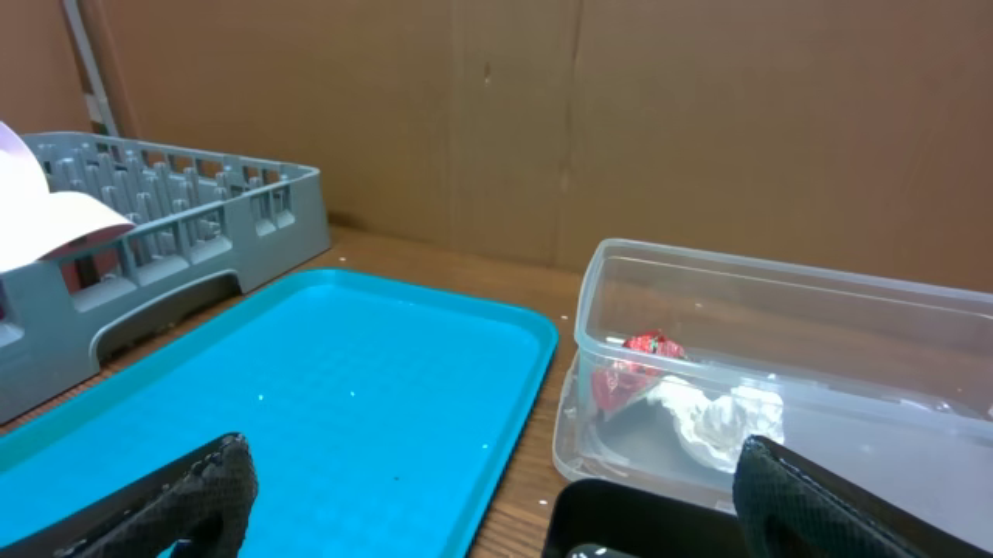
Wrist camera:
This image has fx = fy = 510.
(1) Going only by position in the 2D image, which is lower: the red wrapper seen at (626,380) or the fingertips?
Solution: The fingertips
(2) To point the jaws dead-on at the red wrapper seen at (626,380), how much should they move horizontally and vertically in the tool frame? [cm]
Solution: Right: 7.9 cm, down: 11.1 cm
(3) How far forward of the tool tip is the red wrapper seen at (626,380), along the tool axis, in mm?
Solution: 177 mm
